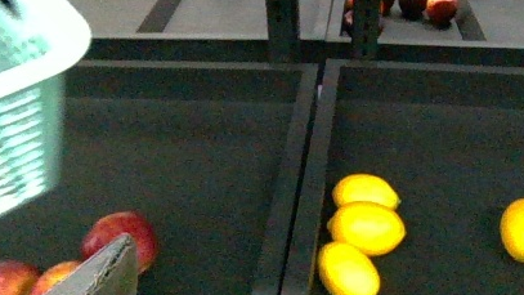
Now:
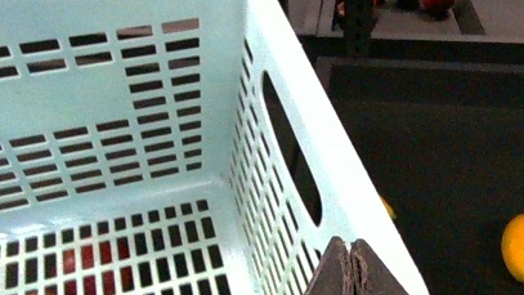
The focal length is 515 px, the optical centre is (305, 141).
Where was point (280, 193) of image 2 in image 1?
moved
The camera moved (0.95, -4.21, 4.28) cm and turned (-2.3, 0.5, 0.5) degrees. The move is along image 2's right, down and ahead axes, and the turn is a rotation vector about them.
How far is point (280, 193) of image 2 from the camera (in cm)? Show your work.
In image 1: it moved, so can't triangulate
Depth ~ 29.2 cm
